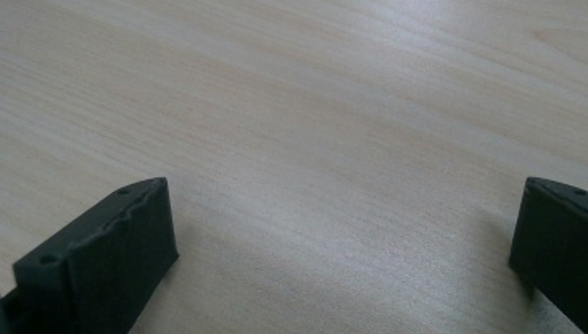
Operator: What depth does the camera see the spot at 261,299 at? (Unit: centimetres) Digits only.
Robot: 9.7
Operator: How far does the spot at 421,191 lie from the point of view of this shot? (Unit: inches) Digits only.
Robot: 4.3
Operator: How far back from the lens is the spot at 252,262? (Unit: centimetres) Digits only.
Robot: 10.1
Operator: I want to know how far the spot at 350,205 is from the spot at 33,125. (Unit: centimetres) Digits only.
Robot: 11.2
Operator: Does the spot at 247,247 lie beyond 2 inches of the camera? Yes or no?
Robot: yes
